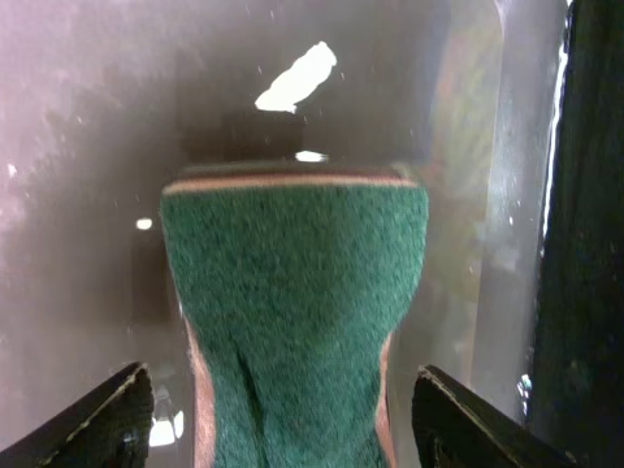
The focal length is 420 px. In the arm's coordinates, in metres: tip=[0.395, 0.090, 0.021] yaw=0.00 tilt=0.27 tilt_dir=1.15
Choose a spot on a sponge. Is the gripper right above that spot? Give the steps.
Sponge: pixel (294, 235)
Where the gripper would land: (280, 387)
Offset right in the image: about 0.001 m
Offset up in the image: about 0.036 m
Image right, in the arm's axes = (cos(yaw), sin(yaw)) = (cos(0.00), sin(0.00)) = (1.000, 0.000)
Image up, in the arm's axes = (-sin(yaw), cos(yaw)) = (0.000, 1.000)
Move = offset right * image right + offset up * image up = 0.001 * (1.000, 0.000) + 0.036 * (0.000, 1.000) = (0.001, 0.036) m
New position = tip + move = (0.395, 0.090) + (0.001, 0.036) = (0.396, 0.126) m
Length of the move = sqrt(0.001^2 + 0.036^2) = 0.036 m
Lined up (within 0.02 m)? 0.036 >= 0.02, so no
